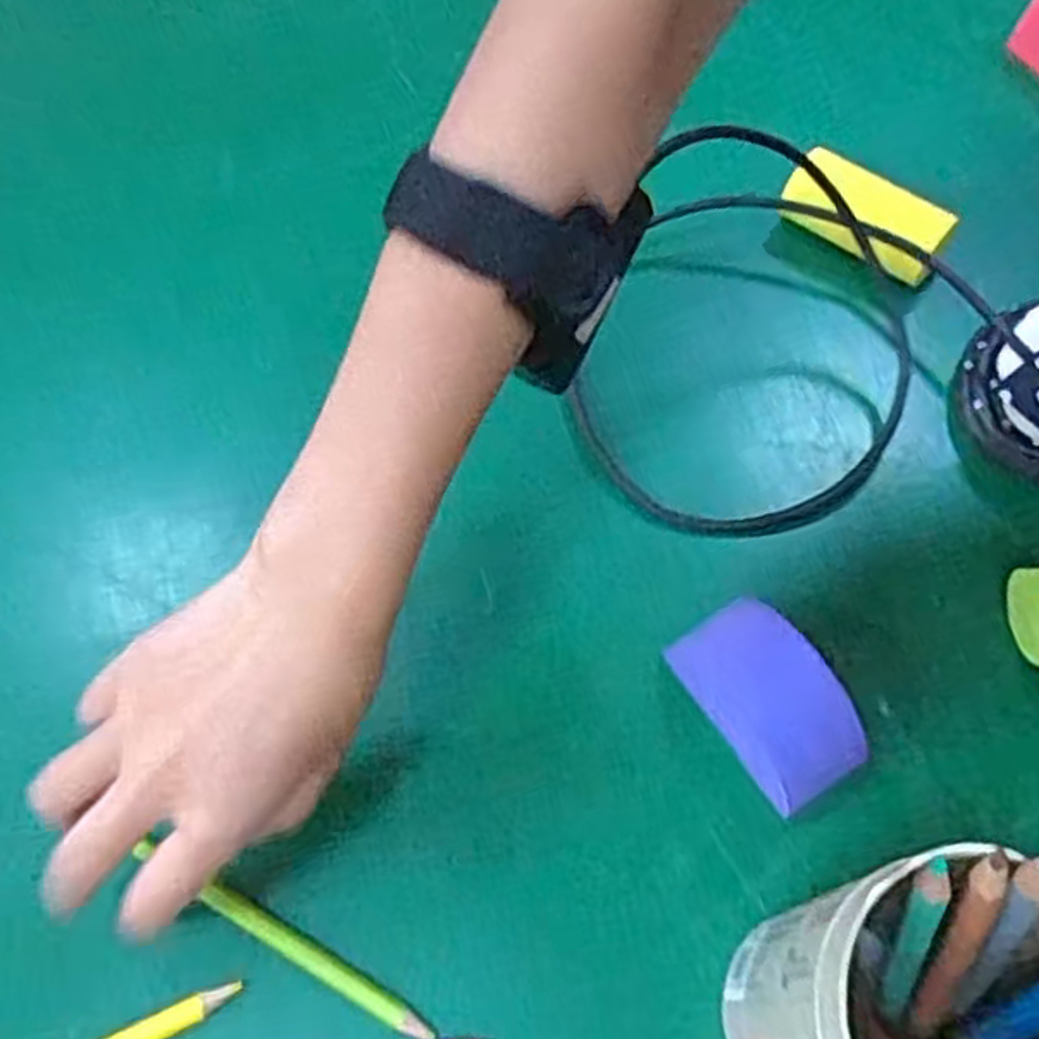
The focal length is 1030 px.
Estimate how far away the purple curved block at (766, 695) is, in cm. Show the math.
Opposite edges: (711, 615), (838, 784)
Real size ≈ 7.7 cm
Apparent size = √((838 - 711)² + (784 - 615)²) = 211 px
Depth = focal length · real size / apparent size = 1030 · 7.7 / 211 = 37.6 cm
